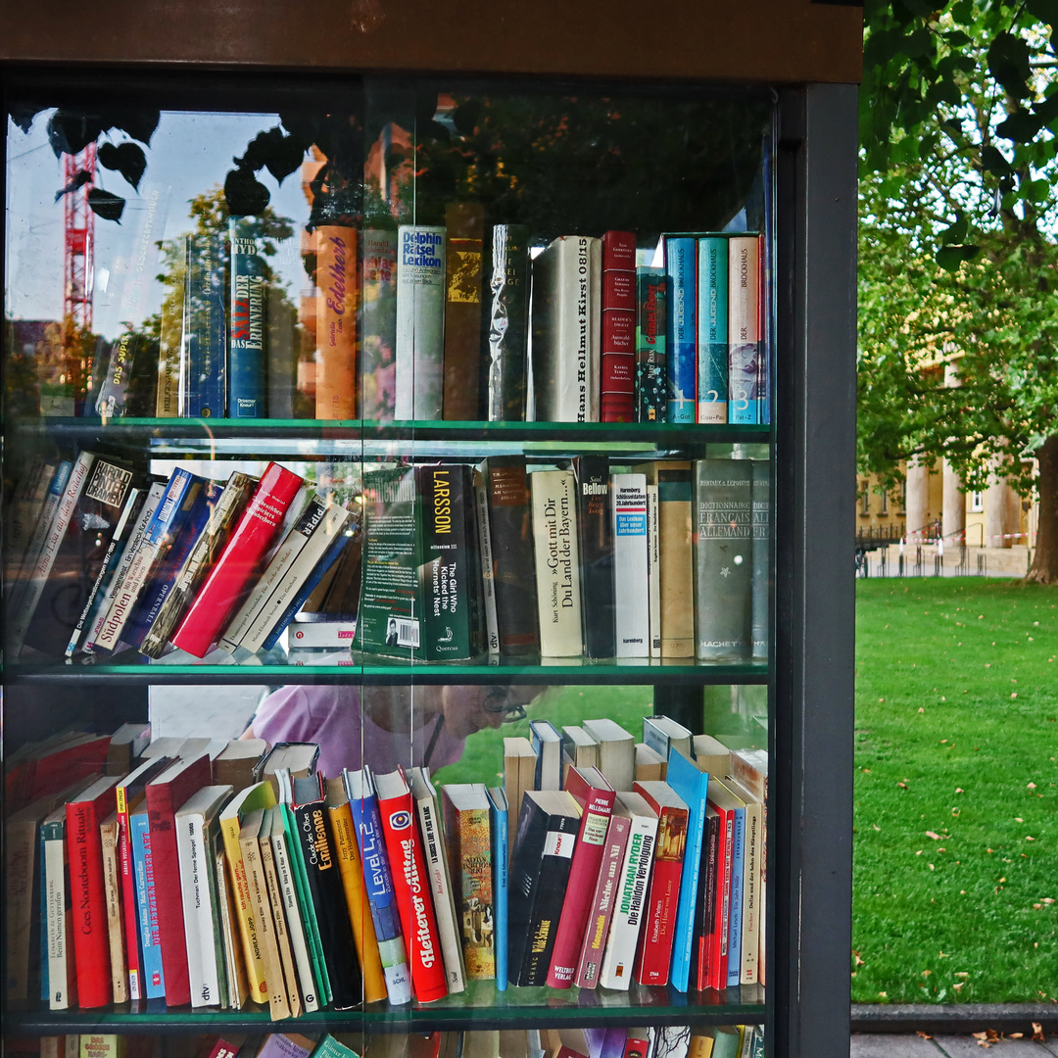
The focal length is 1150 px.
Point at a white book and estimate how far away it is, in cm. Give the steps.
Pixel: (439, 876)
Endpoints: (420, 768), (458, 990)
Size in pixels = √((458 - 420)² + (990 - 768)²) = 225 px
Real size ≈ 20.3 cm
Depth = focal length · real size / size in pixels = 1150 · 20.3 / 225 = 103.8 cm
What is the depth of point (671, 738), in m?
1.073
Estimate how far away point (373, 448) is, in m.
1.038
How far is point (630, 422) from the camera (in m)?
1.060
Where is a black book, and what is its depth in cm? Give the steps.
Pixel: (327, 889)
Endpoints: (304, 779), (351, 1007)
Size in pixels = √((351 - 304)² + (1007 - 779)²) = 233 px
Real size ≈ 21.0 cm
Depth = focal length · real size / size in pixels = 1150 · 21.0 / 233 = 103.6 cm
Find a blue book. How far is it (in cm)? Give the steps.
Pixel: (691, 874)
Endpoints: (683, 990), (691, 762)
Size in pixels = √((691 - 683)² + (990 - 762)²) = 228 px
Real size ≈ 20.7 cm
Depth = focal length · real size / size in pixels = 1150 · 20.7 / 228 = 104.4 cm
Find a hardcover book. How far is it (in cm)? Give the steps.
Pixel: (462, 310)
Endpoints: (460, 420), (464, 202)
Size in pixels = √((464 - 460)² + (420 - 202)²) = 218 px
Real size ≈ 19.8 cm
Depth = focal length · real size / size in pixels = 1150 · 19.8 / 218 = 104.4 cm
